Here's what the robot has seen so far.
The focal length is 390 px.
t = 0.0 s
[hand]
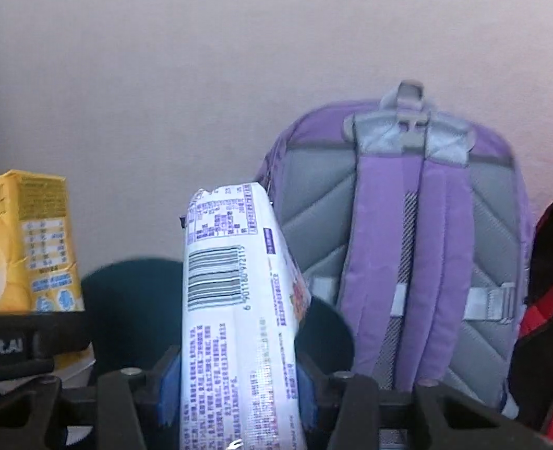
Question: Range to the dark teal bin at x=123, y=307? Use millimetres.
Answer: 321 mm

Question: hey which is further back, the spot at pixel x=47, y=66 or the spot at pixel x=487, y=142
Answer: the spot at pixel x=47, y=66

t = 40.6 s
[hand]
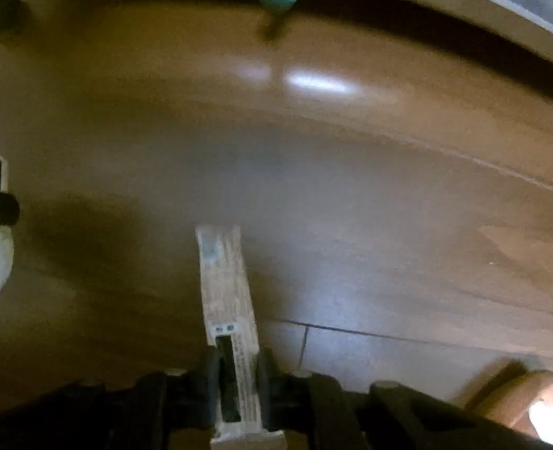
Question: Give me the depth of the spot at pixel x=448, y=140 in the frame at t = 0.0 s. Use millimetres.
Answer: 388 mm

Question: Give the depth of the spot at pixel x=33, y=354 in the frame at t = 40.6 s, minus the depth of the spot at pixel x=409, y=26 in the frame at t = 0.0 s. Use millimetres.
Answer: -174 mm

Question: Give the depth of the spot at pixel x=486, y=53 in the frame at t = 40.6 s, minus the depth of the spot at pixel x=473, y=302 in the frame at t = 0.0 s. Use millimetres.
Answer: -84 mm

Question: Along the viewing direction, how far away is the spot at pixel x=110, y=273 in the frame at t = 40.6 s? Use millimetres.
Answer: 257 mm

